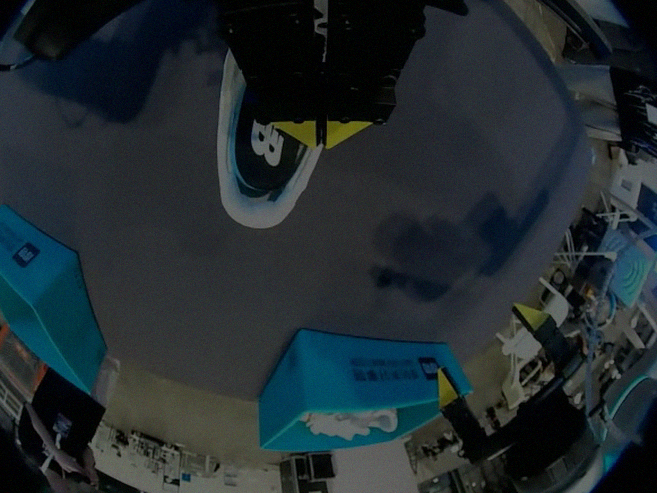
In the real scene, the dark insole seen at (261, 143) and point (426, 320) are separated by 41 centimeters, point to point.
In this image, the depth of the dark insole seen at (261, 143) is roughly 16 centimeters.
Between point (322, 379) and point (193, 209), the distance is 27 centimeters.
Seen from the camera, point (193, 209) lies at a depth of 24 centimeters.
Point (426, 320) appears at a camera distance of 41 centimeters.
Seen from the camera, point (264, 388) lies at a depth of 45 centimeters.
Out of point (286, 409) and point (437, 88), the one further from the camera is point (286, 409).
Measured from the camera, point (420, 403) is 31 centimeters away.
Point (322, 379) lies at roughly 29 centimeters from the camera.
